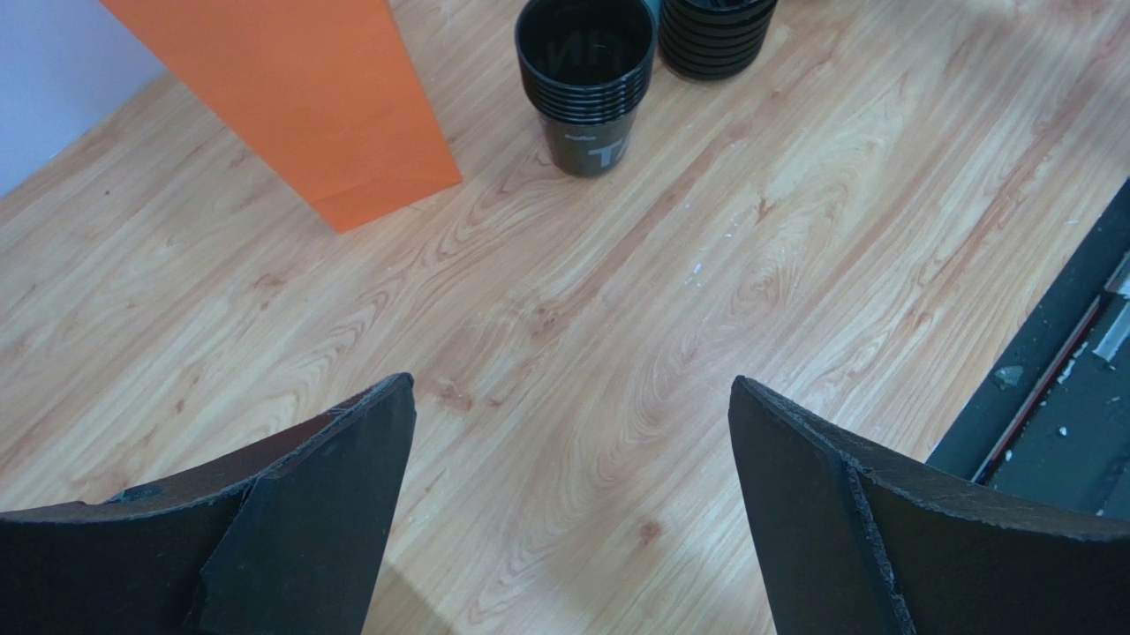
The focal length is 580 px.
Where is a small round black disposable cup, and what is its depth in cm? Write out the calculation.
Pixel: (586, 41)
Opposite edges: (524, 88), (647, 88)
Apparent size = 647 − 524 = 123 px
Physical size ≈ 8.1 cm
Depth = focal length × physical size ÷ apparent size = 580 × 8.1 ÷ 123 = 38.2 cm
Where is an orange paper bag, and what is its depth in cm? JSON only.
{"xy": [296, 64], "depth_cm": 31.3}
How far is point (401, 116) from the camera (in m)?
0.382
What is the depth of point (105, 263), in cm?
47.0
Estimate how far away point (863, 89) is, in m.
0.489
